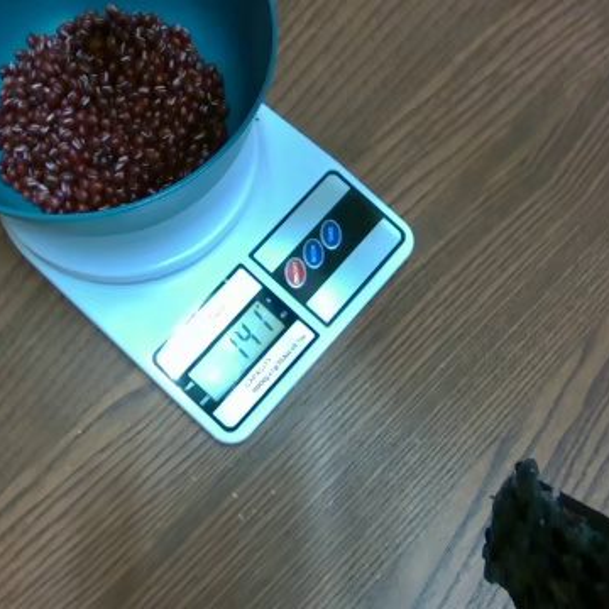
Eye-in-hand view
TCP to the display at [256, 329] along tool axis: 17.6 cm
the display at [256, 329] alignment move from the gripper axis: 0.8 cm right, then 6.1 cm down
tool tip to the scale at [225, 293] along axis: 18.5 cm
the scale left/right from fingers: 0.8 cm left
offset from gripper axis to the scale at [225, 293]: 0.8 cm left, then 4.6 cm down
